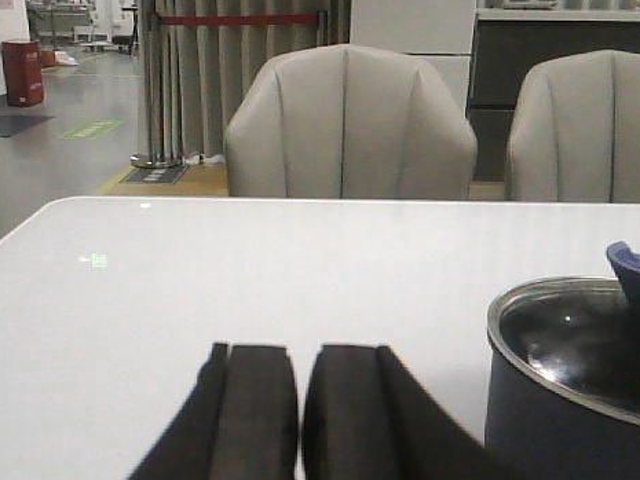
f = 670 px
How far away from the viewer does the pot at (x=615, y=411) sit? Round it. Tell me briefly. Around 12 inches.
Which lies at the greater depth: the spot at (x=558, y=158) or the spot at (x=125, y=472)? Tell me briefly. The spot at (x=558, y=158), I'd say.
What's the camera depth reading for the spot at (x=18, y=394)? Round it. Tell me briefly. It's 19 inches away.
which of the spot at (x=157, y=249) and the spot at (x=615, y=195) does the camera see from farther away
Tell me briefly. The farther one is the spot at (x=615, y=195).
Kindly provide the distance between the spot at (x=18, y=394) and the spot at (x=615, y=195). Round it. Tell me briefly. Roughly 48 inches.
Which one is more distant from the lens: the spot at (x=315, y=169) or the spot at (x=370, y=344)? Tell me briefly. Farther: the spot at (x=315, y=169)
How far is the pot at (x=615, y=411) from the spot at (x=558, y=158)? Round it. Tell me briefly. Best guess: 43 inches.
